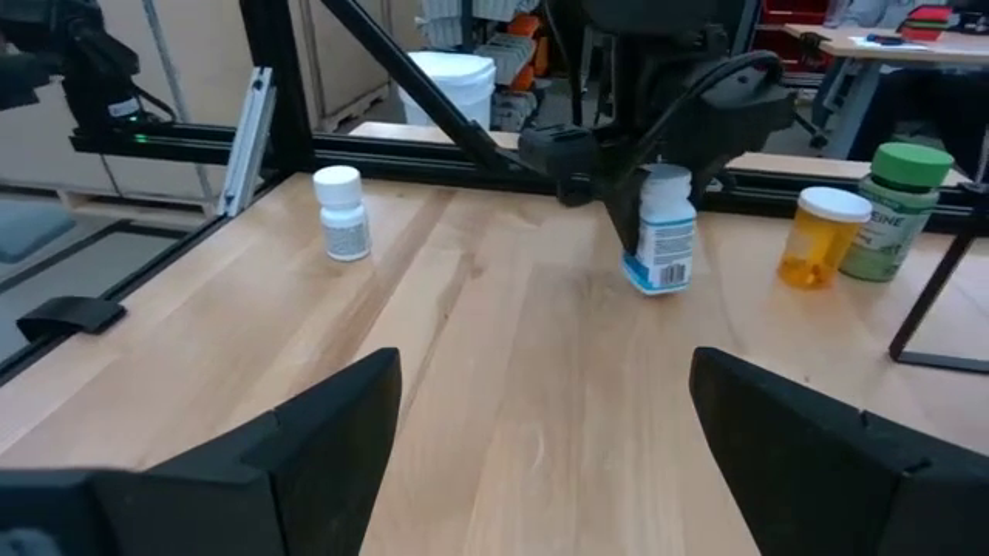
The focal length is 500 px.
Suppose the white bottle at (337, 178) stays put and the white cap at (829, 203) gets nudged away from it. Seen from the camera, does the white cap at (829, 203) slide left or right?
Right
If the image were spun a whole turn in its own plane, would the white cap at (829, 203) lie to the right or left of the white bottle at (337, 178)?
Right
